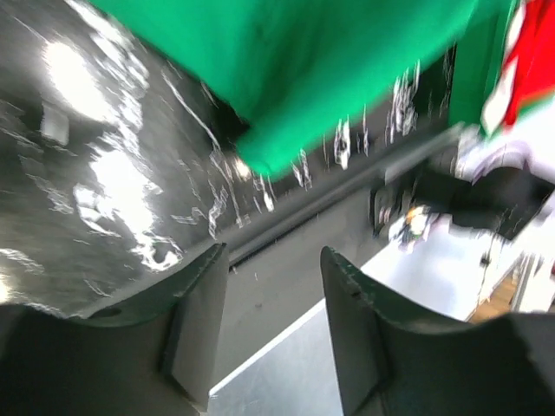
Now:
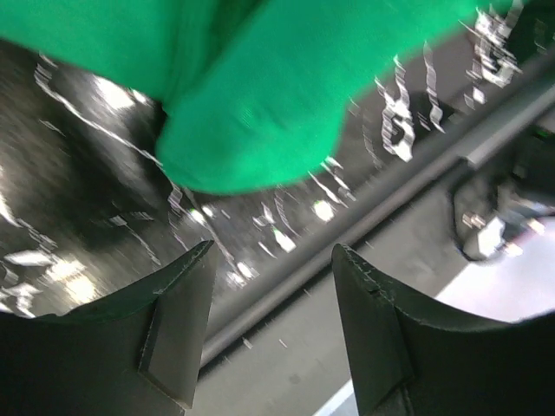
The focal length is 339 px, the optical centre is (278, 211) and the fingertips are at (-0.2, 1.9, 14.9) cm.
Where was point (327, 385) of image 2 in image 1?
[280, 316]
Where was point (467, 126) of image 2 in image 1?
[383, 154]
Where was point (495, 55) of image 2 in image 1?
[404, 110]
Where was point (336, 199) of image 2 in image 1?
[301, 183]
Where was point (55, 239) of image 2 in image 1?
[151, 169]
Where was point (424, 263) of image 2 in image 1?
[352, 239]
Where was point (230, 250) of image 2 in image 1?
[237, 199]
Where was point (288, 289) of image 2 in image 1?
[266, 238]
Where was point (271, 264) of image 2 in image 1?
[259, 217]
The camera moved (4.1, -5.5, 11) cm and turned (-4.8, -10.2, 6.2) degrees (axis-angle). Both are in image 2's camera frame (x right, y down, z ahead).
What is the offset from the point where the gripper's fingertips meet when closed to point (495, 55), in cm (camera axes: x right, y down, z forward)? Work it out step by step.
Match in image 1: (404, 110)
Lens distortion: small, but the shift is too small to rely on once the turn is undone
Depth ≈ 25.1 cm
Right of the camera ≈ 16.3 cm
Down from the camera ≈ -11.7 cm
Offset = (right, down, depth) − fingertips = (16.3, -11.7, 25.1) − (-0.2, 1.9, 14.9) = (16.5, -13.6, 10.2) cm
Would the fingertips close on that exact spot? no
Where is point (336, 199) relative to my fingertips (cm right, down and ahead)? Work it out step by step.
Match in image 1: (301, 183)
Lens distortion: small
Corrected for the turn = (301, 183) rotated by (4.8, 10.2, -6.2) degrees = (359, 147)
Parallax in y = 147 − 199 = -52 px
Pixels from centre = 147 − 211 = -64 px
Depth = (focal length × move down − pixels from centre × move ahead) / parallax = (339 × (-5.5) − (-64) × 11) / (-52) = (-1864.5 − (-704)) / (-52) = -1160.5 / (-52) = 22.3 cm
Right of the camera = (x − centre x) × depth / focal length = (336 − 278) × 22.3 / 339 = 3.8 cm
Down from the camera = (y − centre y) × depth / focal length = (199 − 211) × 22.3 / 339 = -0.8 cm
Offset = (right, down, depth) − fingertips = (3.8, -0.8, 22.3) − (-0.2, 1.9, 14.9) = (4.0, -2.7, 7.4) cm
Would the fingertips close on that exact spot? no
